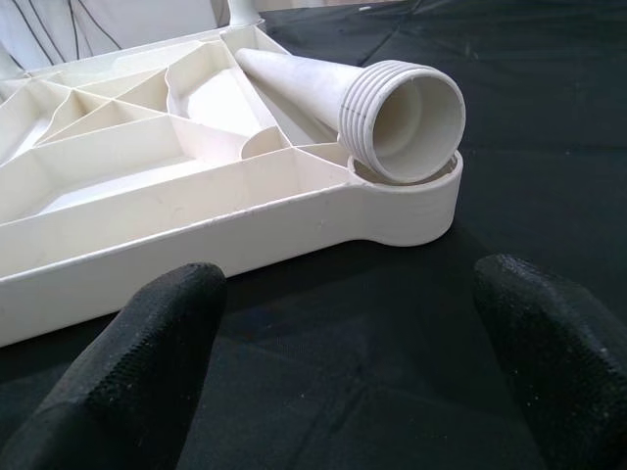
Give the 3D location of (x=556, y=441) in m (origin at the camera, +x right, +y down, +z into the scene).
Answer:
(0.042, 0.036, 0.068)

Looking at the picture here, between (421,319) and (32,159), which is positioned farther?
(32,159)

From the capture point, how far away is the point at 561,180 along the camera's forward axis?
21.4 centimetres

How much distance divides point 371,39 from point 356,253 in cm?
41.2

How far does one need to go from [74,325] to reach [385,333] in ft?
0.450

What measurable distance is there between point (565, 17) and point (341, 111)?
1.464 feet

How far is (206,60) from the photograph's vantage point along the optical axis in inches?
18.16

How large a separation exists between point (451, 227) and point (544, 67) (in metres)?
0.249

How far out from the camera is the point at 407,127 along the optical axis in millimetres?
163

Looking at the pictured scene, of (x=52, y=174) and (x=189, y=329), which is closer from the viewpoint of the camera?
(x=189, y=329)

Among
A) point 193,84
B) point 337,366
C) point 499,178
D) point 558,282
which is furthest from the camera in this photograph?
point 193,84

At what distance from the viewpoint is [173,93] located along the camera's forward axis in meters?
0.378

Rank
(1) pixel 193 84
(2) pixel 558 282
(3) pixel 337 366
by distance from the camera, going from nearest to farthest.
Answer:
(2) pixel 558 282, (3) pixel 337 366, (1) pixel 193 84

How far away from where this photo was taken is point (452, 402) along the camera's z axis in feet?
0.424

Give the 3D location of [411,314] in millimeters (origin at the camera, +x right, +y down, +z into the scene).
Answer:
(40, 33, 159)

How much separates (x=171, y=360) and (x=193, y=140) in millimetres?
244

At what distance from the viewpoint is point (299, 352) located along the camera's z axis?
153mm

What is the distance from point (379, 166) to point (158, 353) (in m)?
0.112

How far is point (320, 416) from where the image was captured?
13.3cm

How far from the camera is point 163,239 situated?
0.489 ft

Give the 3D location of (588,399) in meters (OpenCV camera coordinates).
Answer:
(0.043, 0.026, 0.061)

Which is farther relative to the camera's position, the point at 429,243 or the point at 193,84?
the point at 193,84

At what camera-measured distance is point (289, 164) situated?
0.669ft
